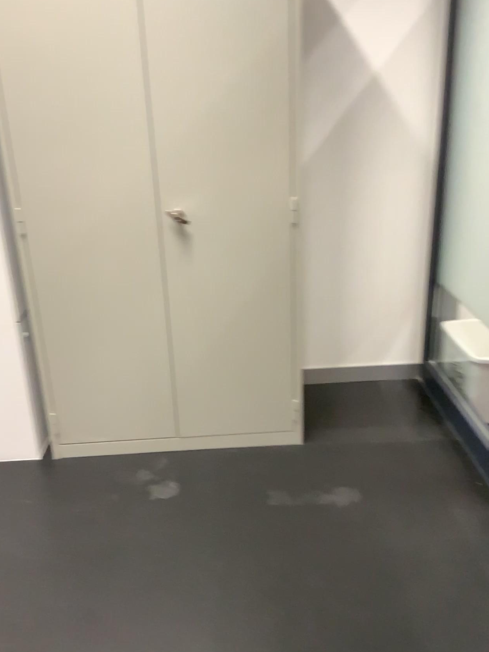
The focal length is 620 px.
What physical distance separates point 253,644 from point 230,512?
20.8 inches

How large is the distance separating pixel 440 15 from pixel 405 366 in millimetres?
1540

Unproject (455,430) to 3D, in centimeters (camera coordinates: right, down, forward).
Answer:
(84, 42, 249)

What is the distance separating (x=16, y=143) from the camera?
6.66 ft

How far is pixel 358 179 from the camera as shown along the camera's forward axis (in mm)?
2658

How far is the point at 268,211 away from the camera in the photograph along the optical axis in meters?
2.15

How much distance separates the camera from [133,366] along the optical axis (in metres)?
2.36

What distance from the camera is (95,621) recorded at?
5.67 feet

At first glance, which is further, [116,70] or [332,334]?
[332,334]

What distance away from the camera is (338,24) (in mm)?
2409

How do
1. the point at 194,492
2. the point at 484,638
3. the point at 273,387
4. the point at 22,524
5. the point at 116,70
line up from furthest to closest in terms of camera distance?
1. the point at 273,387
2. the point at 194,492
3. the point at 22,524
4. the point at 116,70
5. the point at 484,638

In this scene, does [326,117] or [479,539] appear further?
[326,117]

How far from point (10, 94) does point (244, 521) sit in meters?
1.59

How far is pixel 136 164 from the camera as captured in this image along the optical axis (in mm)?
2069

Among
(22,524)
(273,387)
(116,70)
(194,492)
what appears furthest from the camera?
(273,387)

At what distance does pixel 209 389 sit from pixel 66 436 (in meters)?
0.60

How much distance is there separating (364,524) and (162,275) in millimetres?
1093

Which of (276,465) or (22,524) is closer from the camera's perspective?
(22,524)

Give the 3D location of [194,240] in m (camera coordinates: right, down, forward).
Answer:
(-0.18, -0.30, 2.18)

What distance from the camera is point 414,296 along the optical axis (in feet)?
9.43

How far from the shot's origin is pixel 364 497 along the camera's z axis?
2.18 meters

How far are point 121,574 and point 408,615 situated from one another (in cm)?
83

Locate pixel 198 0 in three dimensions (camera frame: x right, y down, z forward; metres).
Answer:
(-0.14, -1.01, 1.88)
